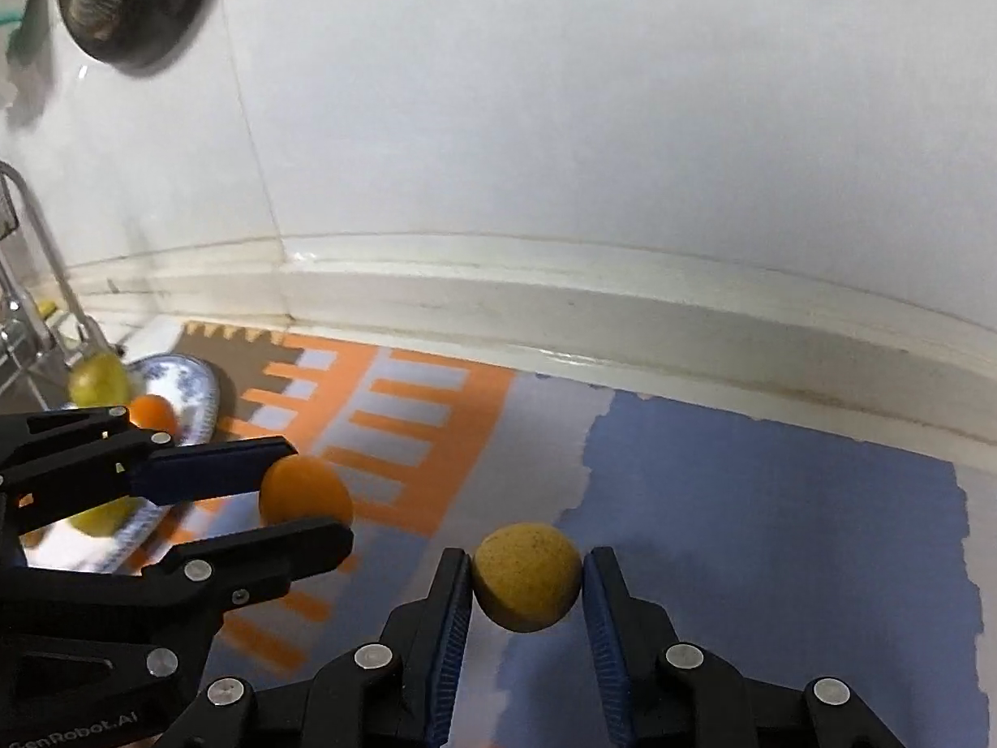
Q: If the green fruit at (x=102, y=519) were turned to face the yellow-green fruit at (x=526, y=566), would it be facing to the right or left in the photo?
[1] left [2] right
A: [2]
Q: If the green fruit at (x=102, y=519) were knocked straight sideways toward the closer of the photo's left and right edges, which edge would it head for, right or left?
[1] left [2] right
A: [1]
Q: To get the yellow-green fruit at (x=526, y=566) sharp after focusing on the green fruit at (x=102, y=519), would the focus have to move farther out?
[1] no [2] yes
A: [1]
